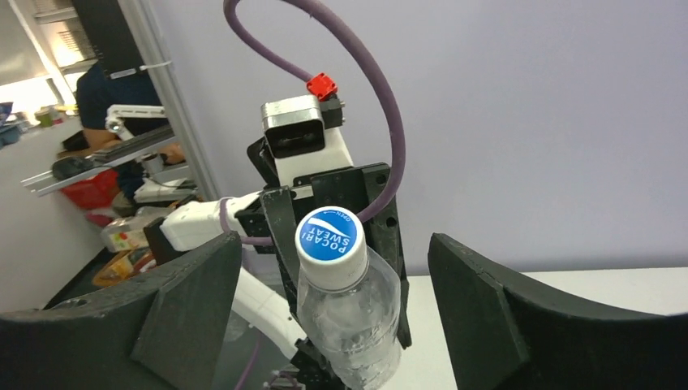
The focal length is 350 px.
<question>Give me the signed offset of the blue label from the camera along each of the axes x right, y down, z forward, in centimetres.</question>
<answer>(-0.6, 1.6, 14.7)</answer>
<question>Output the position of the bottle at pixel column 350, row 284 relative to the camera: x, y, z in centimetres, axes x right, y down, z forward.</question>
<answer>(0.4, 4.0, 15.6)</answer>
